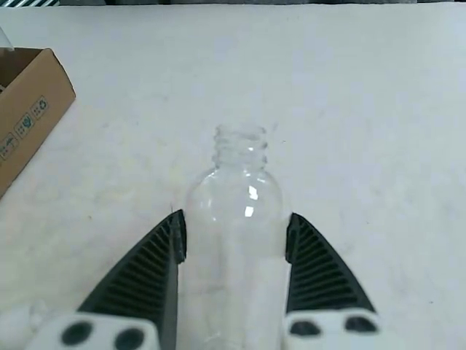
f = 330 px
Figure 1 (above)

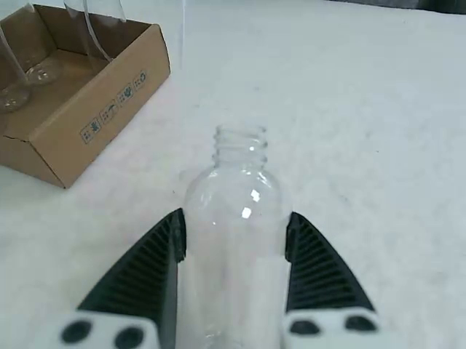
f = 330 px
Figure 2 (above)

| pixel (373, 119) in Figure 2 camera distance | 26.6cm. |
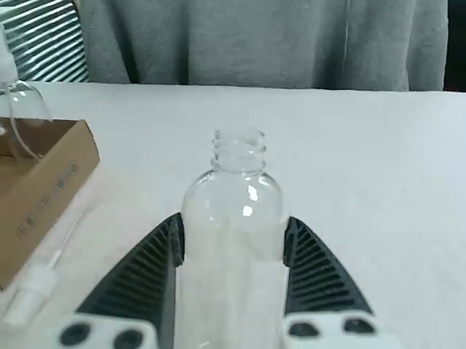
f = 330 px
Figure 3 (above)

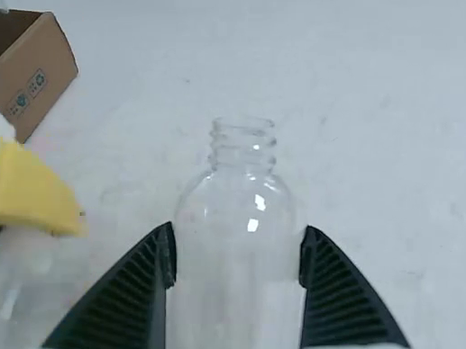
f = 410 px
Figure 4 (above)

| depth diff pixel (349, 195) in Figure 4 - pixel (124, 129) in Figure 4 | -4.7cm. |
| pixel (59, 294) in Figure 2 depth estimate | 19.4cm. |
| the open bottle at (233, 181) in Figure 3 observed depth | 13.5cm. |
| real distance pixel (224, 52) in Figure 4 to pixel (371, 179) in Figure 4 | 15.7cm. |
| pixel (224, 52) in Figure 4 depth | 31.8cm. |
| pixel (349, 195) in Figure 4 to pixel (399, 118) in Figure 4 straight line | 7.3cm. |
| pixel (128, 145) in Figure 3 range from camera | 35.7cm. |
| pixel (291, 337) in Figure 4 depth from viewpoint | 17.2cm. |
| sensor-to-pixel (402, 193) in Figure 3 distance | 28.1cm. |
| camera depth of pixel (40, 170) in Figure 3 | 25.7cm. |
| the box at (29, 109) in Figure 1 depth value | 25.2cm. |
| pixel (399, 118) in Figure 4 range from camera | 26.2cm. |
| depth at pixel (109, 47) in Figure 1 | 35.6cm. |
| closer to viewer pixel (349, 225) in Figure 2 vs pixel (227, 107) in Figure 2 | Pixel (349, 225) in Figure 2. |
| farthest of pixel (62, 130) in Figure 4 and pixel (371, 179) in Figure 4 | Pixel (62, 130) in Figure 4. |
